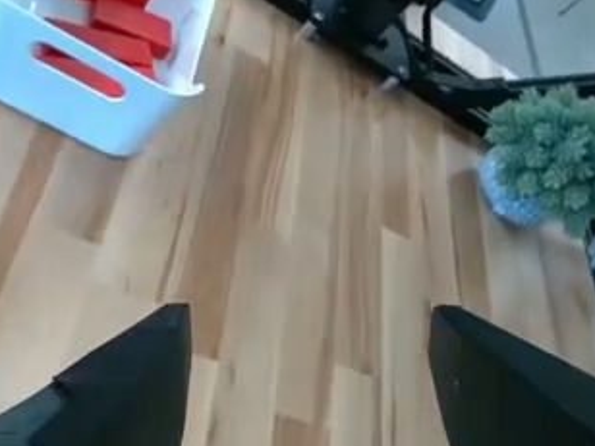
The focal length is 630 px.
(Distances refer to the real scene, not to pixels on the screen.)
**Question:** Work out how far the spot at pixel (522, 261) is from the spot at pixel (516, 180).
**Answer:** I get 10.0 cm.

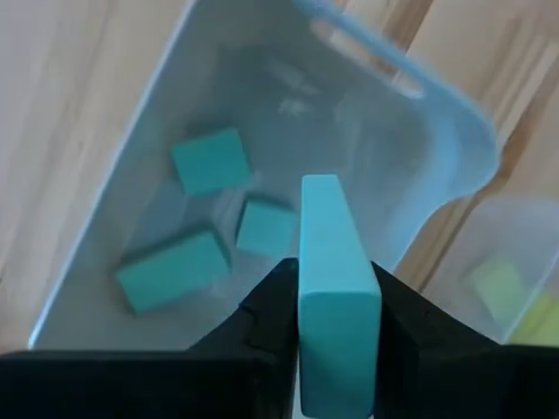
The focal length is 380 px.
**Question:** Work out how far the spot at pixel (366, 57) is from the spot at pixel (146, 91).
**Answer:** I get 12.8 cm.

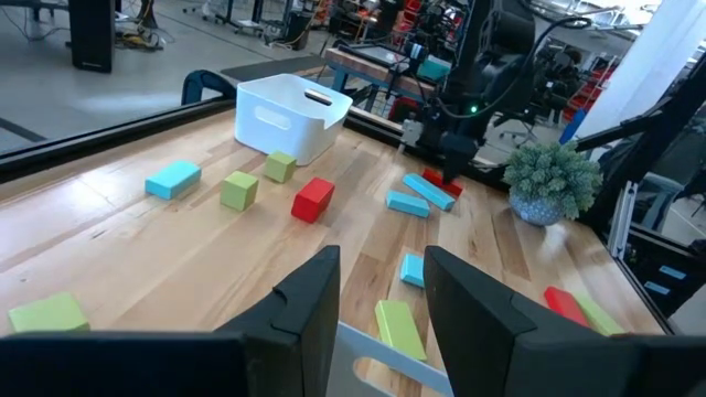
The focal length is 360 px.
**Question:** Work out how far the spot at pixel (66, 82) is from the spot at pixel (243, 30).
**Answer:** I get 310.0 cm.

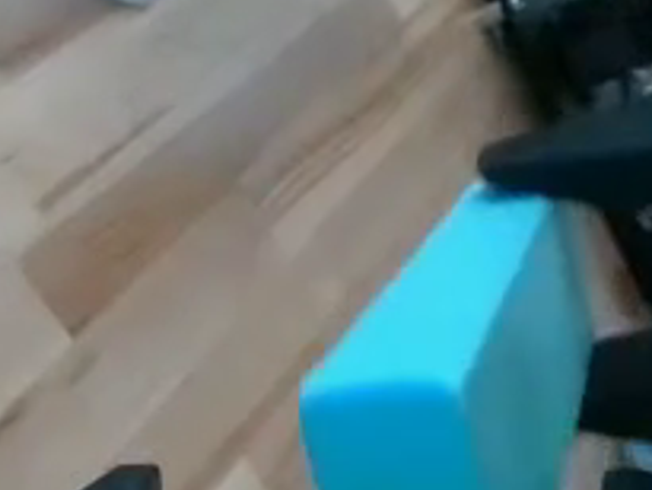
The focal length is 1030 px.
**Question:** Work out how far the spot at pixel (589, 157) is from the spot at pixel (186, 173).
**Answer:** I get 32.7 cm.

